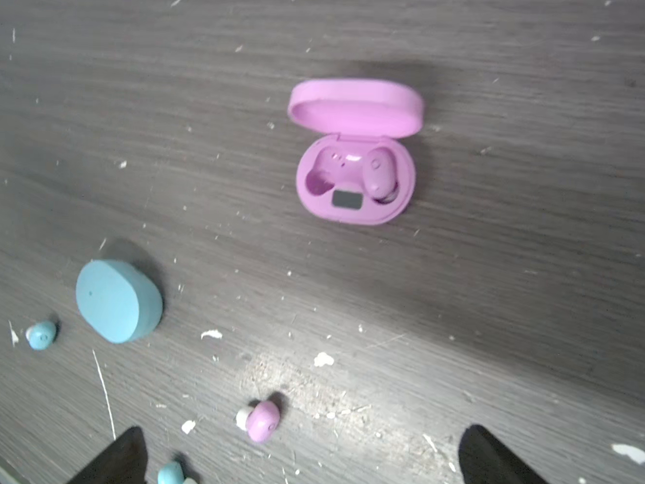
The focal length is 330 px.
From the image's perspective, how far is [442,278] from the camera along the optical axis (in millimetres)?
166

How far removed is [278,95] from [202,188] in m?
0.074

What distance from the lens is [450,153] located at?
0.550 feet

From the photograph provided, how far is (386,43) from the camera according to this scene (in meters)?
0.181

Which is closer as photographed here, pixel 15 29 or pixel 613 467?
pixel 613 467

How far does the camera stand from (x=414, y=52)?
176mm

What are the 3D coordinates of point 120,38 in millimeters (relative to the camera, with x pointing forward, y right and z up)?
(245, -152, 142)

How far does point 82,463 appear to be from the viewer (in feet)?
0.788

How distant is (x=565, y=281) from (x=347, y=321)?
4.03 inches

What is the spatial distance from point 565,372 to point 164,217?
0.242 metres

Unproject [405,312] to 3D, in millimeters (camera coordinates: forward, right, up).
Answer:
(171, 42, -35)

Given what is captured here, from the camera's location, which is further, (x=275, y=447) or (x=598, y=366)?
(x=275, y=447)

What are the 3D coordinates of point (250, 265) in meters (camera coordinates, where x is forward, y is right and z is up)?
(0.201, -0.045, -0.014)

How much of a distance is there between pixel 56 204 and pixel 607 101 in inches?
14.15

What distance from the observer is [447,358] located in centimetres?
16.3

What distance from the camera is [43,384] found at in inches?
10.14

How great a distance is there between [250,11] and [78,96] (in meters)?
0.159

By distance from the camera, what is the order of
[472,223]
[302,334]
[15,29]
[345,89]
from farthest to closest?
[15,29] > [302,334] > [472,223] > [345,89]

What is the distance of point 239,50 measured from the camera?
0.211m

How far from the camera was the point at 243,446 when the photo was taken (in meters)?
0.197

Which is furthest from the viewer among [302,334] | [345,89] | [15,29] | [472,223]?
[15,29]

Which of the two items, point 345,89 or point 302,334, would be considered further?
point 302,334

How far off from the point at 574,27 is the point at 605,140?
5.0 centimetres
